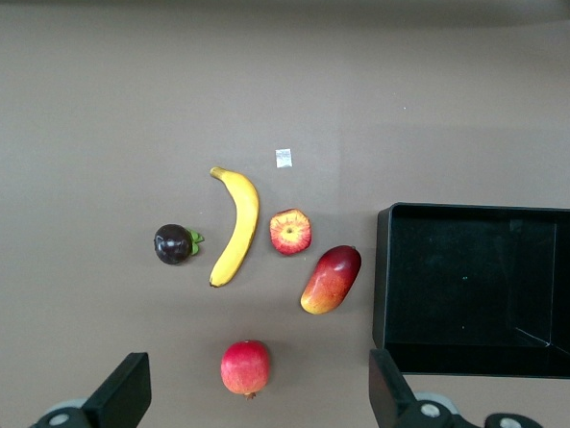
Estimate how far the tiny white scrap @ x=284, y=159 lies from the point at x=325, y=358 in the physical scene. Roughly is fine.
=> Roughly 33 centimeters in a straight line.
How far is it from the point at x=84, y=363 over to the point at x=144, y=108? Roughly is fine.
=> My estimate is 43 centimeters.
From the viewpoint of this shot, is the tiny white scrap @ x=284, y=159 under 30 centimeters away? Return a boolean.
=> False
From this vantage point, how far off is the point at x=325, y=358? Roughly is fine.
=> Looks like 61 centimeters.
I want to know how far the point at x=179, y=58 is from the point at x=330, y=342. Roughly is fine.
=> Around 53 centimeters, point to point.
How far away from the viewer does the point at x=179, y=58 sit? Roughly is fine.
=> The point at x=179, y=58 sits about 61 centimeters away.
What is the depth value of the point at x=330, y=342? Roughly is fine.
=> Roughly 61 centimeters.
Compute the depth of the point at x=217, y=420 in camera coordinates. Roughly is fine.
=> I'd say 61 centimeters.
